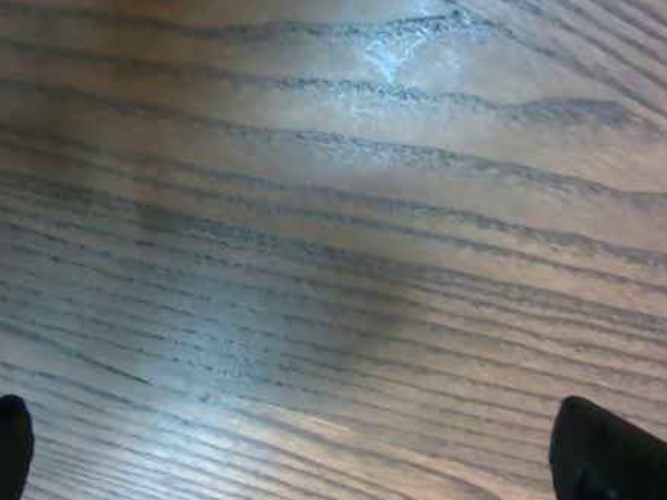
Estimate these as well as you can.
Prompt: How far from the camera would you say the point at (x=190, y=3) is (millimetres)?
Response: around 107 millimetres

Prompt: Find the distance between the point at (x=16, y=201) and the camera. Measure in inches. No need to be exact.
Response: around 5 inches

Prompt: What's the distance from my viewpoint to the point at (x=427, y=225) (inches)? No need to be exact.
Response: around 5 inches

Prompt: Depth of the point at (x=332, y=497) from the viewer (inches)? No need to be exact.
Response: around 7 inches

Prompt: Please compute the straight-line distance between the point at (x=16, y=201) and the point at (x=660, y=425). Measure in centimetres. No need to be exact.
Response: around 21 centimetres

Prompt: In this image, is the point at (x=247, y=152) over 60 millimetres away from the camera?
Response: yes

